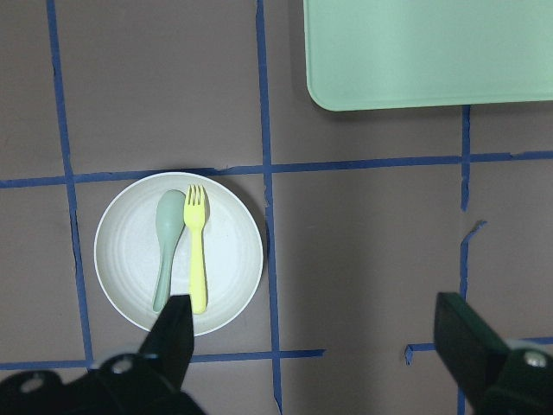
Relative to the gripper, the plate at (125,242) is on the left.
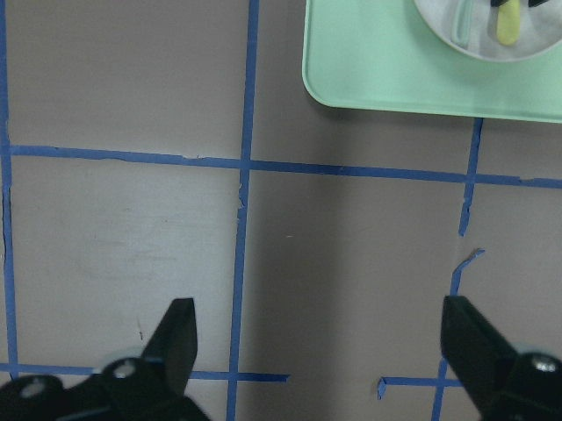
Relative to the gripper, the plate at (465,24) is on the right.
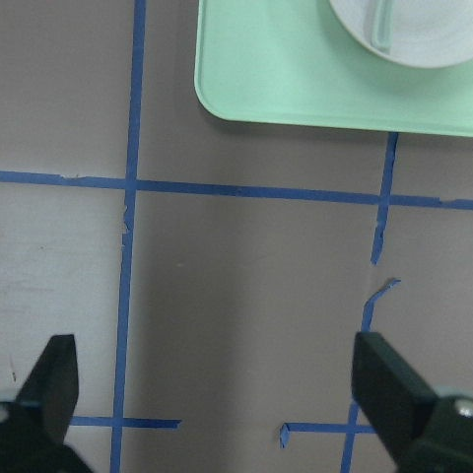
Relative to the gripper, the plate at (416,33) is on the right.
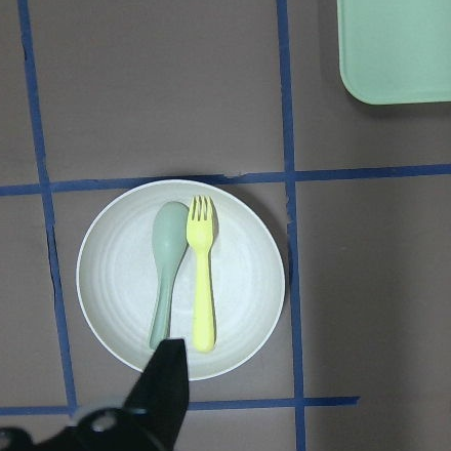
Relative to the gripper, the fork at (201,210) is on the left.
